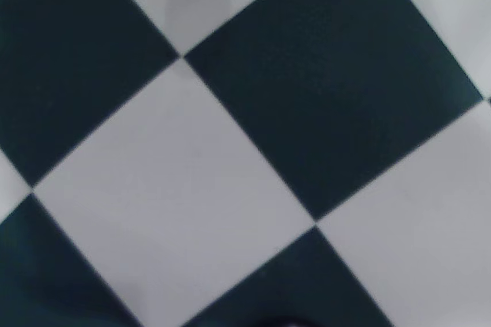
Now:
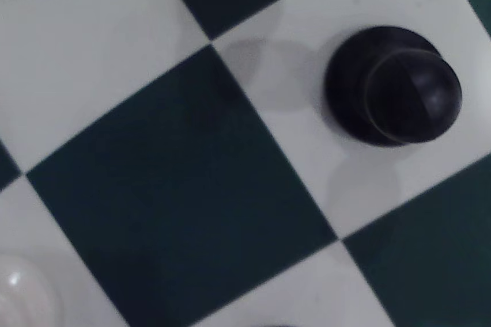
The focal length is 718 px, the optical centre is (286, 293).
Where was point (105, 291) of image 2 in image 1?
out of view
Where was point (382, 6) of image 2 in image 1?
out of view
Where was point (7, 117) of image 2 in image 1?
out of view
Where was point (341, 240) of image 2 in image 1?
[189, 60]
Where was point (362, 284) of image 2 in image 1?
[214, 98]
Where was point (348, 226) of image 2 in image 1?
[195, 47]
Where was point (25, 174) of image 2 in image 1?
out of view
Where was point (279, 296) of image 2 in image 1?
[141, 120]
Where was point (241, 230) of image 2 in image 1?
[102, 65]
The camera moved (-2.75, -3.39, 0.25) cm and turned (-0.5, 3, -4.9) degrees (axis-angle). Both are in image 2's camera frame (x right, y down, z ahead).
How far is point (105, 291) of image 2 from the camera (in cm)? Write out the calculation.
Same point in image 1: out of view, so can't triangulate
Depth by eye ≈ 11.5 cm
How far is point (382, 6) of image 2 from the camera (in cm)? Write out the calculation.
Same point in image 1: out of view, so can't triangulate
Depth by eye ≈ 9.9 cm
